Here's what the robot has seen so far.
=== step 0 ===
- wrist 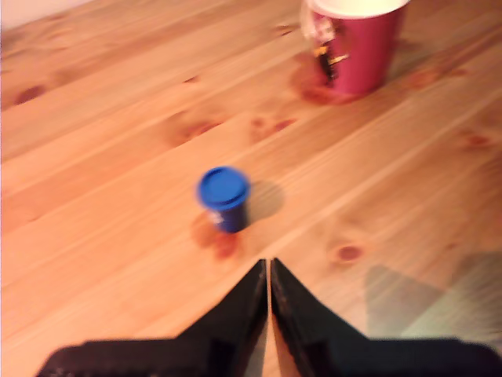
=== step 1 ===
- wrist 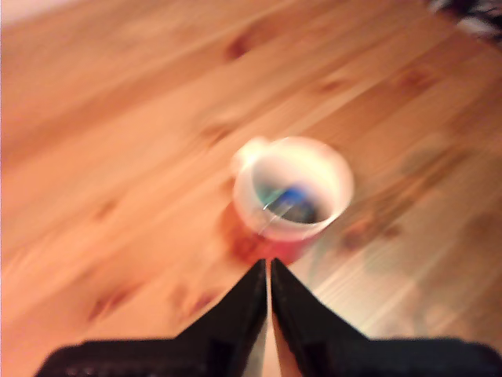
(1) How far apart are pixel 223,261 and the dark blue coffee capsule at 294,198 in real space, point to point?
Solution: 8.9 centimetres.
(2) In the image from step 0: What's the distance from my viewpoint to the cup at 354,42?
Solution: 30.8 centimetres.
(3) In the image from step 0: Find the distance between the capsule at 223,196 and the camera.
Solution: 23.3 centimetres.
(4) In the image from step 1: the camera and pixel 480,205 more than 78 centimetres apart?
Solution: No.
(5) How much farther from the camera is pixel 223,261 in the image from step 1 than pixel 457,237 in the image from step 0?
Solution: 8.4 centimetres.
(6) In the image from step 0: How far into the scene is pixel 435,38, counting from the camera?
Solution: 40.7 centimetres.
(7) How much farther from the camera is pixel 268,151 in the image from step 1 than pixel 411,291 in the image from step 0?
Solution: 6.8 centimetres.
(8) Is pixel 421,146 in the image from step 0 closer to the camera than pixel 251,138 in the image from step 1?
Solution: Yes.
